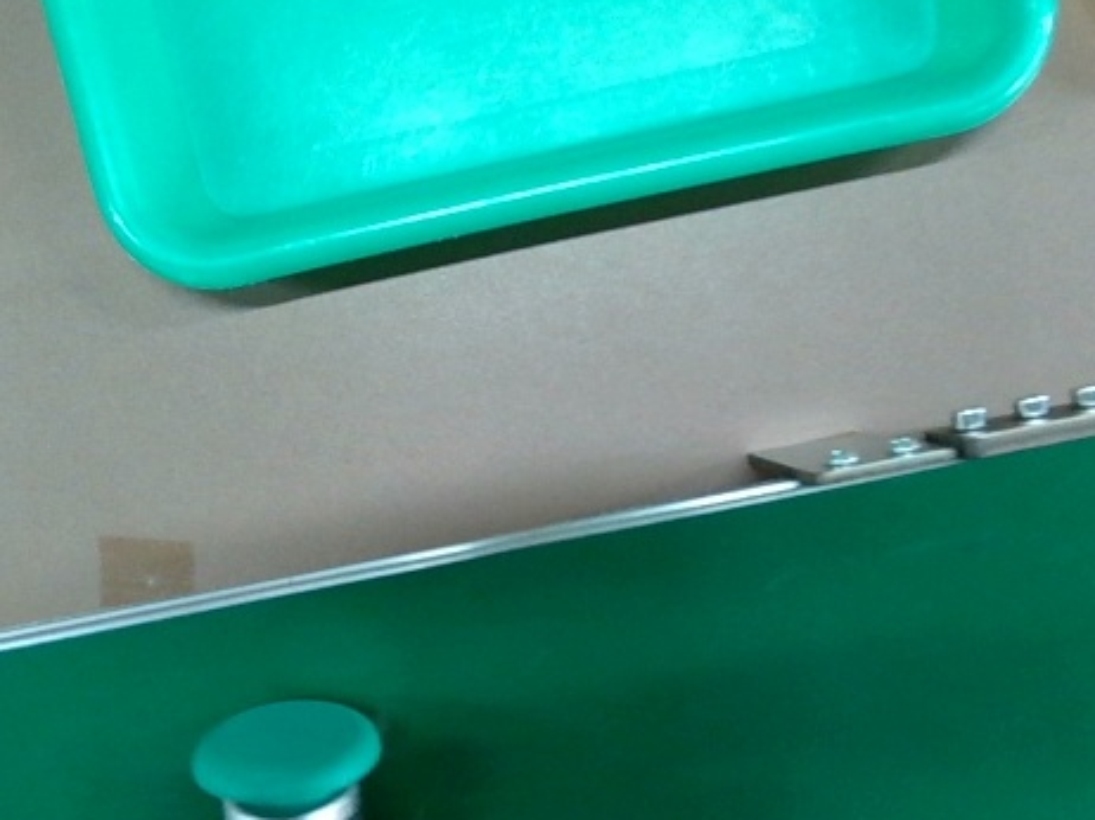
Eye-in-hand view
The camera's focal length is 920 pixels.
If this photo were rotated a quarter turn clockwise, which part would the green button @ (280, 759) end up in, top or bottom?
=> top
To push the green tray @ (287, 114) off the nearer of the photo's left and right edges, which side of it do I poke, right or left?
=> right
